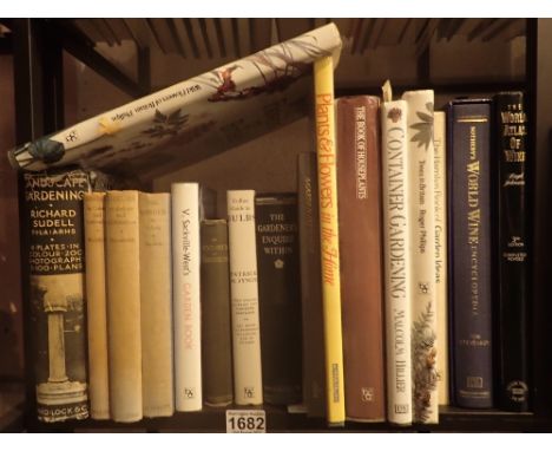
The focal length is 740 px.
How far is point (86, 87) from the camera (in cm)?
95.0
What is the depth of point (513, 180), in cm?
65.8
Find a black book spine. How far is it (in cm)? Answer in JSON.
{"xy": [513, 250], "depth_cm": 65.8}
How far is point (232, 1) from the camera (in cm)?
72.4
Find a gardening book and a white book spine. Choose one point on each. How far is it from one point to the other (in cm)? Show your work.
Gardening book: pixel (192, 113), depth ≈ 68.6 cm
White book spine: pixel (424, 257), depth ≈ 65.1 cm
Difference in the image plane ≈ 24.7 cm
Depth difference = 68.6 - 65.1 = 3.5 cm
Distance = sqrt(difference in the image plane^2 + depth difference^2) = sqrt(24.7^2 + 3.5^2) = 24.9 cm
